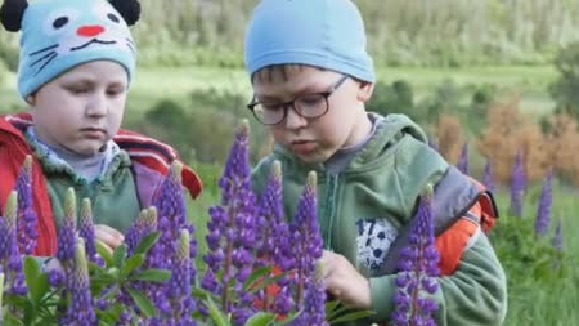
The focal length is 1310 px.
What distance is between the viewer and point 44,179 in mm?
3866

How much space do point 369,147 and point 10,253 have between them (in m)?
1.52

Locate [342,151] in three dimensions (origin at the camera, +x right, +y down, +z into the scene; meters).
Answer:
(0.15, -0.03, 3.78)

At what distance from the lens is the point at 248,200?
2598mm

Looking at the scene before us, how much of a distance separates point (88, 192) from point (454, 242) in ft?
3.65

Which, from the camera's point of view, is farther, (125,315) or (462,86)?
(462,86)

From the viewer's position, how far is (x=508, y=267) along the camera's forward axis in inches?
245

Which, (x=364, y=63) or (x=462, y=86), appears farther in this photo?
(x=462, y=86)

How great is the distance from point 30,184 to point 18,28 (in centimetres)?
163

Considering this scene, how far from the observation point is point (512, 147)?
11894 mm

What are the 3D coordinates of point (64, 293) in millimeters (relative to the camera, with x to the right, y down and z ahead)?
(-414, 240, 2412)

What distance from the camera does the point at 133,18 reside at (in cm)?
434

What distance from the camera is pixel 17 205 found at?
2.63 m

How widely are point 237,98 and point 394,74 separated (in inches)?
85.9

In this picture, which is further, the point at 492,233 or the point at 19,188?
the point at 492,233

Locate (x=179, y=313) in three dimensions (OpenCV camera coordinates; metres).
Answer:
(-0.20, 0.27, 2.34)

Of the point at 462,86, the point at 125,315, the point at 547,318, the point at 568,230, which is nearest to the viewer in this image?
the point at 125,315

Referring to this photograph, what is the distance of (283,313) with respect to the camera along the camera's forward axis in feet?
8.66

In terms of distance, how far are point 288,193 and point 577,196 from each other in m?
8.54

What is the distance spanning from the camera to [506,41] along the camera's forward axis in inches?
601

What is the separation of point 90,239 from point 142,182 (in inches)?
60.7

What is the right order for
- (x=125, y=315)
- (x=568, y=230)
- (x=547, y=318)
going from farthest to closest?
(x=568, y=230)
(x=547, y=318)
(x=125, y=315)

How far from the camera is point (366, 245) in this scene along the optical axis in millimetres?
3723
